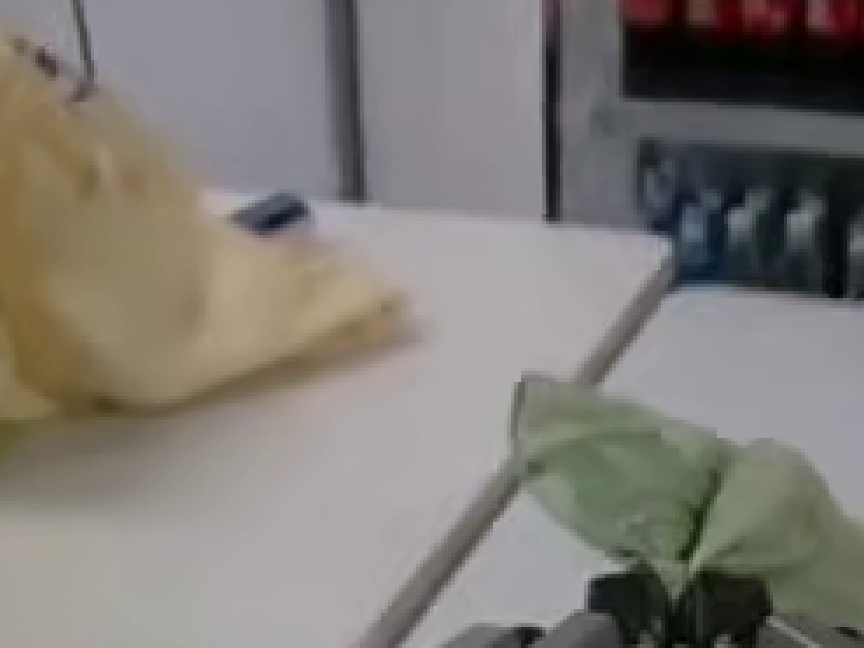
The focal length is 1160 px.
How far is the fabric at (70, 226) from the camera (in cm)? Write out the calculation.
True size ≈ 15.3 cm
Edges: (10, 41), (128, 404)
Size in pixels = √((128 - 10)² + (404 - 41)²) = 382 px
Distance from the camera = focal length · true size / size in pixels = 1160 · 15.3 / 382 = 46.5 cm
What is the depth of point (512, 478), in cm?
44.0
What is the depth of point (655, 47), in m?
1.400
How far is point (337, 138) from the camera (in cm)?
225.0
